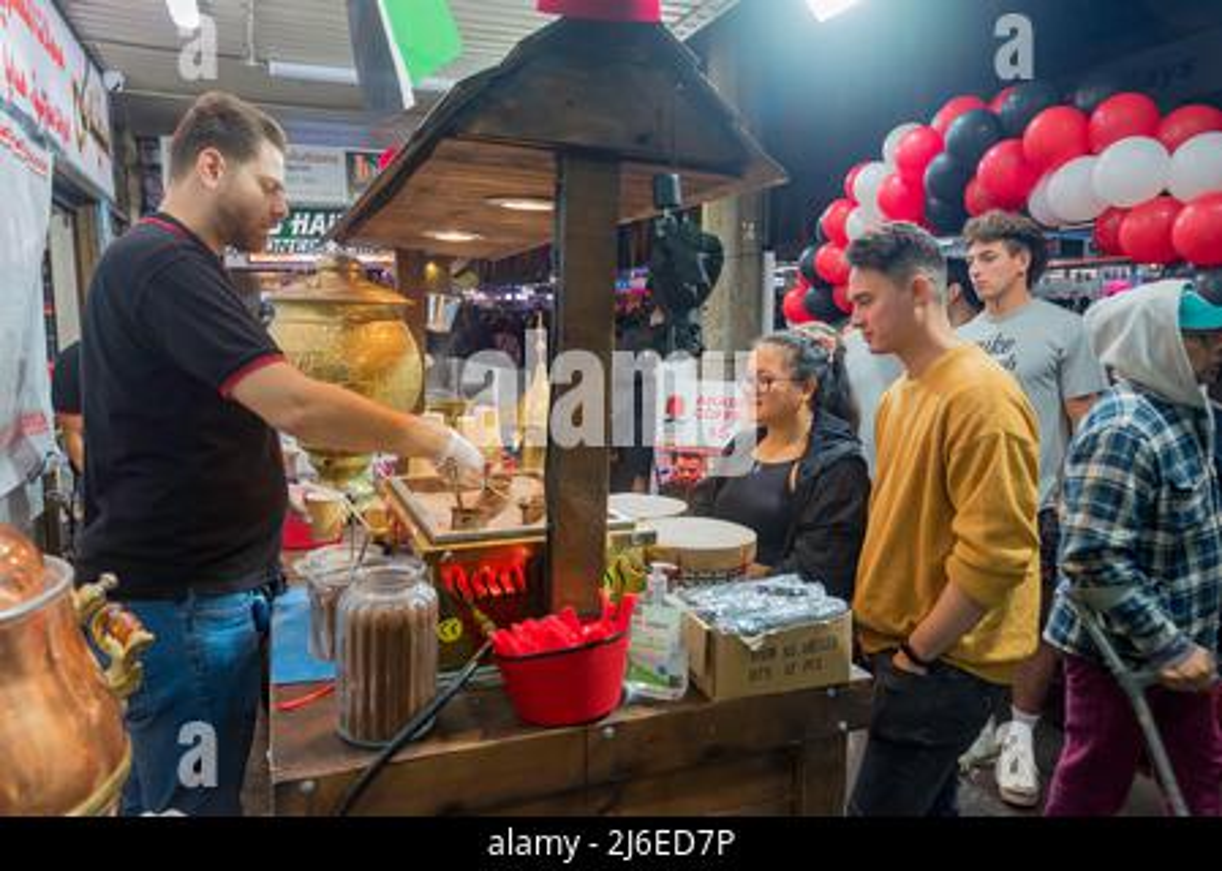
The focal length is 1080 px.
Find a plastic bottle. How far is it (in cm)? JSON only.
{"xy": [657, 643], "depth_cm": 184.6}
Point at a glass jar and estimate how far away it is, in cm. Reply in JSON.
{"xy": [385, 651], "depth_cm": 166.9}
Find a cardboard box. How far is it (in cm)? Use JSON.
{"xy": [768, 657], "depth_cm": 185.0}
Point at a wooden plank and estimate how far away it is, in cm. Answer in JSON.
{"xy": [583, 336], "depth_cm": 186.6}
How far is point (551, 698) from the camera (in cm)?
171.9
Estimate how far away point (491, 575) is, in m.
1.928
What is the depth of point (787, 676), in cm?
187.1
